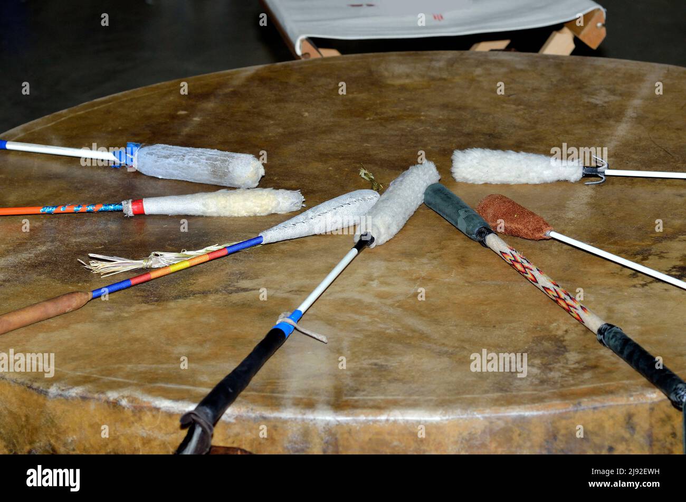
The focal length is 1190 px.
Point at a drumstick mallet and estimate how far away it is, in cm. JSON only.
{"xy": [279, 333], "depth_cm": 85.4}
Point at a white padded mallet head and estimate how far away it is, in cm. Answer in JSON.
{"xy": [221, 203], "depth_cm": 103.8}
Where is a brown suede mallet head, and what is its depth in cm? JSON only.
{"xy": [512, 218], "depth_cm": 99.1}
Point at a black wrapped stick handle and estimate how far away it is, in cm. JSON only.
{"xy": [226, 396], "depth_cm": 79.4}
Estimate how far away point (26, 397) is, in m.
0.846
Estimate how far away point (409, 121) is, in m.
1.230
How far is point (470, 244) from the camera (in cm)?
98.6
